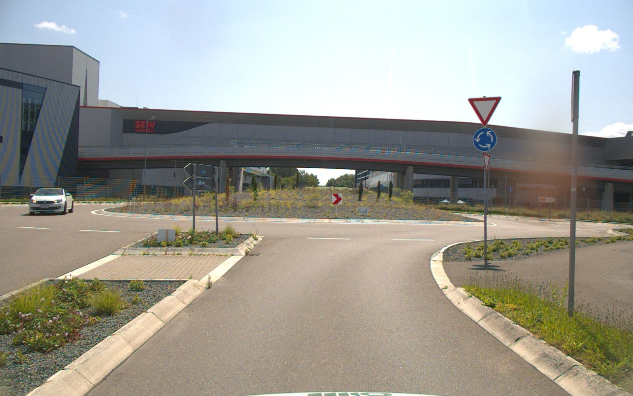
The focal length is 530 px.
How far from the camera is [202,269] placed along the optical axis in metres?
10.4

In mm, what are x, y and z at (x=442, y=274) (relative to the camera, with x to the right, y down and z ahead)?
(2338, 1468, 10270)

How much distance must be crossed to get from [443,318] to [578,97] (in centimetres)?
303

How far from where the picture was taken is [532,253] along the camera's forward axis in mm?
14212

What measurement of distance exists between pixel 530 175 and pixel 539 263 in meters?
61.6

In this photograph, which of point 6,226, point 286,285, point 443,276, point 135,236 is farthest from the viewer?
point 6,226

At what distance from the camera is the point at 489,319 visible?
6.38 meters

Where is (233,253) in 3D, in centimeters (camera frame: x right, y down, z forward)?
(-211, 134, 1267)

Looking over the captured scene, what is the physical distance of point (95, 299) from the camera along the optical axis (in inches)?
254

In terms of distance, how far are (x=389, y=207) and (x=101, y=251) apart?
20999mm

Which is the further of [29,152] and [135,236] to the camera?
[29,152]

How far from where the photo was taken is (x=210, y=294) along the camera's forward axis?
7937 mm

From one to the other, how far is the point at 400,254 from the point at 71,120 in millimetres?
64534

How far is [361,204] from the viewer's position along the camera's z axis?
31819mm

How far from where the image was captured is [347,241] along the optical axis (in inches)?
664

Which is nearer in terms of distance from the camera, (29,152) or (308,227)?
(308,227)

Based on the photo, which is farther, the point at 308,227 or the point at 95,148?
the point at 95,148

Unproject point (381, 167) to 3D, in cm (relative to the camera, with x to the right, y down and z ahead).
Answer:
(813, -350, 7199)

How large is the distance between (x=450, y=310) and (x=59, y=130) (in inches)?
2699

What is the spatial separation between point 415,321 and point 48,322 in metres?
4.10

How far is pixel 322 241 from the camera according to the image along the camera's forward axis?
1664 centimetres

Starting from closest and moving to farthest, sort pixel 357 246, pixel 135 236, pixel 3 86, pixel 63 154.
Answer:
pixel 357 246 → pixel 135 236 → pixel 3 86 → pixel 63 154

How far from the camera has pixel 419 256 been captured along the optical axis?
519 inches
